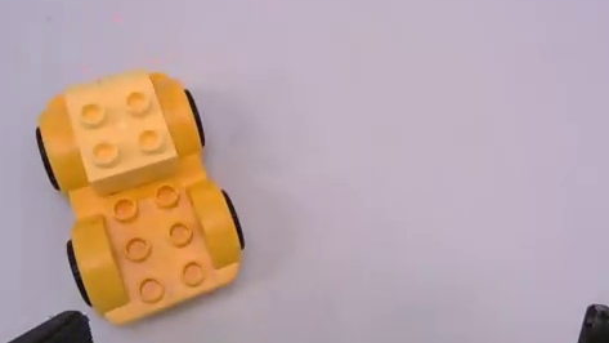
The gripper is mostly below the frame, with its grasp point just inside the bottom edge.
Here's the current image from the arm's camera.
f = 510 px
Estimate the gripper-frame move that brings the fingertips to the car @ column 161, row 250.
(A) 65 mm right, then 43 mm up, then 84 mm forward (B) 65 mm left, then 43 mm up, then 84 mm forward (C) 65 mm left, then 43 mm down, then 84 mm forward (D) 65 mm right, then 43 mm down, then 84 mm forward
C
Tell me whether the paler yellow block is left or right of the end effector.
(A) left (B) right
A
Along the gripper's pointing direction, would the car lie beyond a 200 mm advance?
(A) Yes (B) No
B
